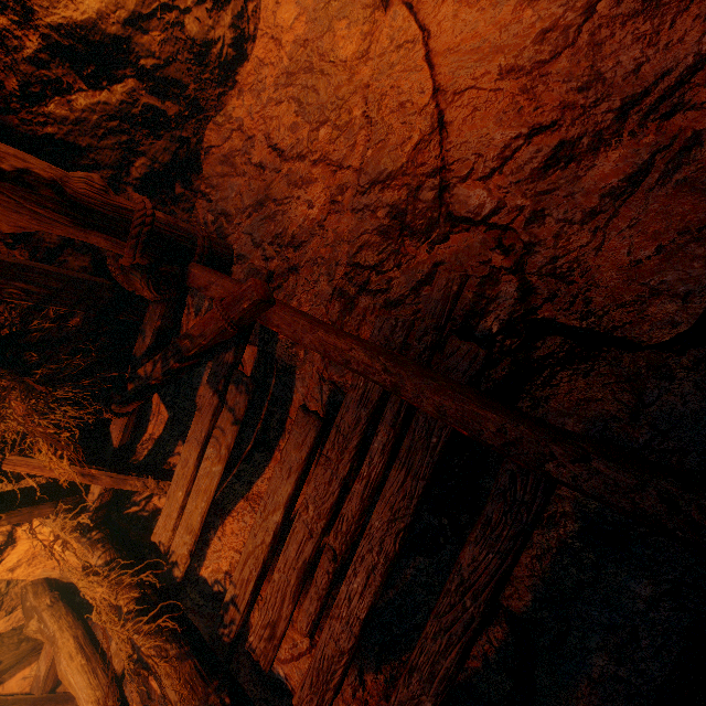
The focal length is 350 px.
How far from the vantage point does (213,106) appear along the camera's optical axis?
334cm

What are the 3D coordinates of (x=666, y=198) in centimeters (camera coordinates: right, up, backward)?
(171, 85, -193)

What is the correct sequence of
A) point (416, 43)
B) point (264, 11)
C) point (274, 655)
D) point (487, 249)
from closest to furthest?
point (487, 249), point (274, 655), point (416, 43), point (264, 11)

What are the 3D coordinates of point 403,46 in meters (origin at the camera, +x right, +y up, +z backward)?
(0.40, 2.42, -2.79)

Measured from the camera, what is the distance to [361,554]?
2217 mm

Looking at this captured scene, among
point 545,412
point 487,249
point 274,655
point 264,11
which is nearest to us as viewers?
point 545,412

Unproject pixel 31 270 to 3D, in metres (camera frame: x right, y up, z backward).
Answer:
(-2.24, 0.57, -2.46)

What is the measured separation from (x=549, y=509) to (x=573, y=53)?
9.20 feet

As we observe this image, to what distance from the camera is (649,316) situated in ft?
5.88

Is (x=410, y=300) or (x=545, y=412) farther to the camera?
(x=410, y=300)

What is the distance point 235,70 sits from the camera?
10.8 feet

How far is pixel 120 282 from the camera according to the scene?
109 inches

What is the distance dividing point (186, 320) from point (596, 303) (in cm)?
363

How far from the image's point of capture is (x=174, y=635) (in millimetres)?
2637

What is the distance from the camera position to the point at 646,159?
202 centimetres

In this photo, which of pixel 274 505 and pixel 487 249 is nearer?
pixel 487 249

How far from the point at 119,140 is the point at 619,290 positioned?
3.73 meters

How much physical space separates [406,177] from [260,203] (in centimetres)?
148

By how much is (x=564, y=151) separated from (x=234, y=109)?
117 inches

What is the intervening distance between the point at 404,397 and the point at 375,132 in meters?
2.10

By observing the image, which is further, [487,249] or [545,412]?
[487,249]

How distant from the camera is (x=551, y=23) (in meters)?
2.24

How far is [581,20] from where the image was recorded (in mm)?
2193
